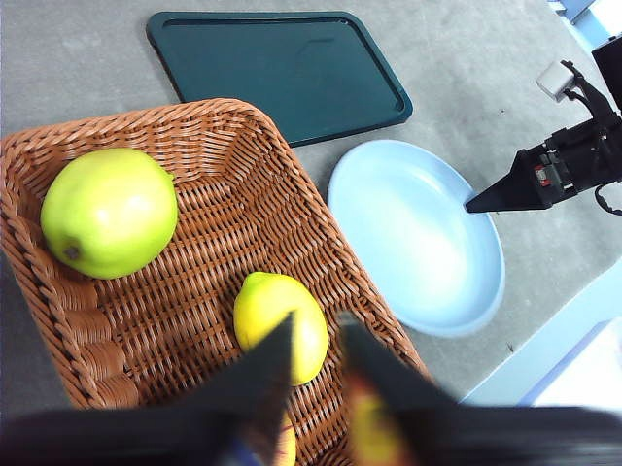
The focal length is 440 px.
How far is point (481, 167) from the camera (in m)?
0.543
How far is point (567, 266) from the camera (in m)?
0.533
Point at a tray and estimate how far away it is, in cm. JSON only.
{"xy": [278, 68], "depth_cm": 46.4}
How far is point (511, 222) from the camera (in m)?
0.526
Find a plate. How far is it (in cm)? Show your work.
Position in the image: (419, 243)
Edge pixels: (364, 143), (481, 326)
Size in pixels = √((481 − 364)² + (326 − 143)²) = 217 px
Physical size ≈ 21.2 cm
Depth = focal length × physical size / size in pixels = 440 × 21.2 / 217 = 43.0 cm
